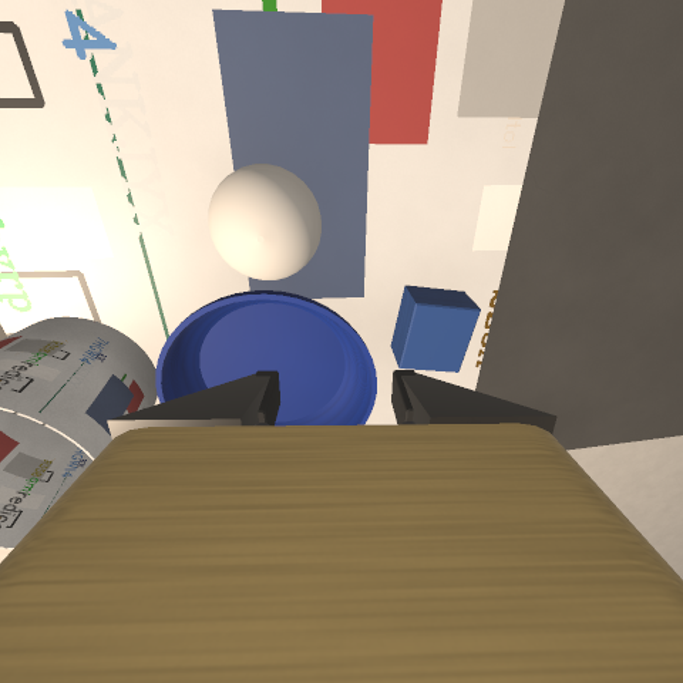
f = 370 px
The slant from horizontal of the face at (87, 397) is 87 deg.
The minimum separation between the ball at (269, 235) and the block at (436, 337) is 5.6 cm.
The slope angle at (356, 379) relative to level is 54 deg.
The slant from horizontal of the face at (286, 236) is 25 deg.
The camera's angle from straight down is 31 deg.
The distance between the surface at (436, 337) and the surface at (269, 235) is 10.1 cm.
